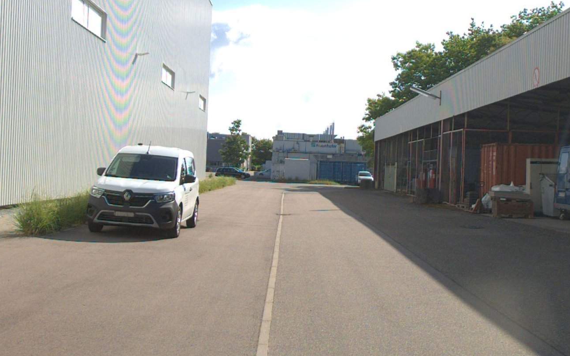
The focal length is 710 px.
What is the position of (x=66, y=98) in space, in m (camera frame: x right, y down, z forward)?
(-6.79, -2.36, 22.34)

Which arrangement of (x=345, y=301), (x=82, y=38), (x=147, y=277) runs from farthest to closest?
(x=82, y=38)
(x=147, y=277)
(x=345, y=301)

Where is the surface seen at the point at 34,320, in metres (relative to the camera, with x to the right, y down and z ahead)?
(-2.33, 1.26, 6.70)

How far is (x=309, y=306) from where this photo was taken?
8.08m

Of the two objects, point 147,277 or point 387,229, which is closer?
point 147,277

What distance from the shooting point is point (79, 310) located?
289 inches

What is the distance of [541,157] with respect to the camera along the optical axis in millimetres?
27586

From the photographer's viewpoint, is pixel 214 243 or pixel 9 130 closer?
pixel 214 243

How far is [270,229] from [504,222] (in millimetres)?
7610

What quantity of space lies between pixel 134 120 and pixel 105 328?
26.2m

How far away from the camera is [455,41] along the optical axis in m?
69.8

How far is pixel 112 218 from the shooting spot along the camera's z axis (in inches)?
546

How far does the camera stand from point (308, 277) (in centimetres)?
1032

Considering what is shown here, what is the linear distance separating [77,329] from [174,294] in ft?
6.48

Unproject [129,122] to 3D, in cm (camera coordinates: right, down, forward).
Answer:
(-675, -229, 3111)

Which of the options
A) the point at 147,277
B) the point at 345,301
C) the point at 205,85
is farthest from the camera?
the point at 205,85

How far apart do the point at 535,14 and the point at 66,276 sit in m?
69.9

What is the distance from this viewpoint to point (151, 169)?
16.3m

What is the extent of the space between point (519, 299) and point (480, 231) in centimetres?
986

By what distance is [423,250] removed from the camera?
13.6 meters

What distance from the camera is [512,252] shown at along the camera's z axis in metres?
13.3

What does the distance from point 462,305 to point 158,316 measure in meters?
3.38

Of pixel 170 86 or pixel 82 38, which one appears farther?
pixel 170 86
